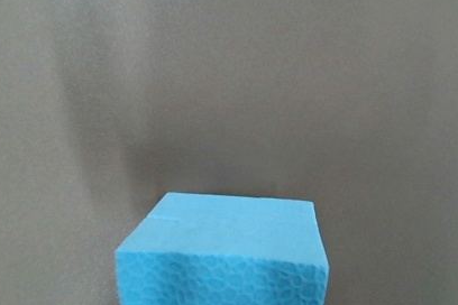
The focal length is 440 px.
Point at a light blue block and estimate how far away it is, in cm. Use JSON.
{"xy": [223, 273], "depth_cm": 12.2}
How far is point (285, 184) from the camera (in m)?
0.183
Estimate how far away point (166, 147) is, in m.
0.175
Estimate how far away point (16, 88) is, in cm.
16.4
